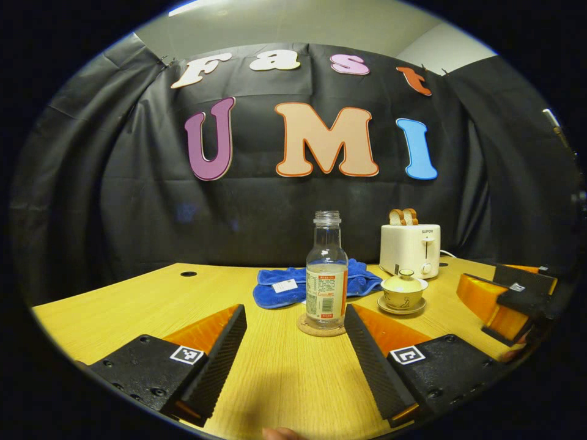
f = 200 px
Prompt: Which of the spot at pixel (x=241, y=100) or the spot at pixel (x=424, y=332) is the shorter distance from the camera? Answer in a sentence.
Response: That would be the spot at pixel (x=424, y=332).

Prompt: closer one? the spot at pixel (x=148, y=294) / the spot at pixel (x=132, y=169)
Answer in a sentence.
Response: That's the spot at pixel (x=148, y=294).

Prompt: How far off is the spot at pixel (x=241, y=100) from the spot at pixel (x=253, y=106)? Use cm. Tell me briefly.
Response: Roughly 6.6 cm in a straight line.

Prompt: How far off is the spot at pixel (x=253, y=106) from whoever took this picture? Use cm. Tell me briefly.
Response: Depth: 58.7 cm.

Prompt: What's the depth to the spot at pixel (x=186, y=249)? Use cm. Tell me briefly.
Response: About 66.4 cm from the camera.

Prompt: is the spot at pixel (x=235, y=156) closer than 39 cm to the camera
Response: No.

